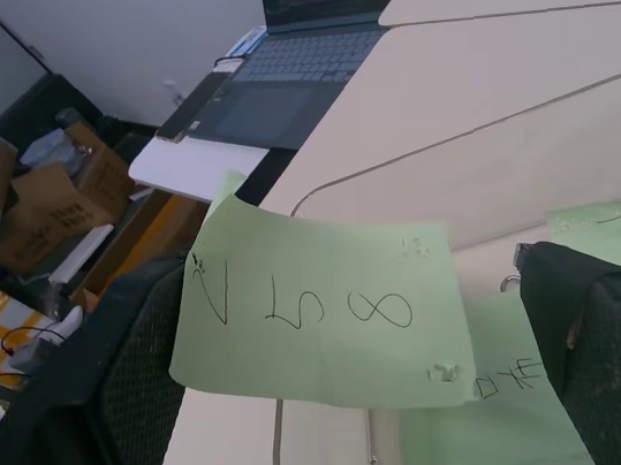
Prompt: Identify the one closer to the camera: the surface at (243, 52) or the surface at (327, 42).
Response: the surface at (327, 42)

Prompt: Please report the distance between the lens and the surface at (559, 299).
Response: 7.9 centimeters

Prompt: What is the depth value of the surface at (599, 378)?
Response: 6.9 centimeters

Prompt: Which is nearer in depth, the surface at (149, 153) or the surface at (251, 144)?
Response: the surface at (251, 144)

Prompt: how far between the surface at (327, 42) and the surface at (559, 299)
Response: 64.9 centimeters

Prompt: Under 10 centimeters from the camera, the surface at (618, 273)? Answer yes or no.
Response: yes

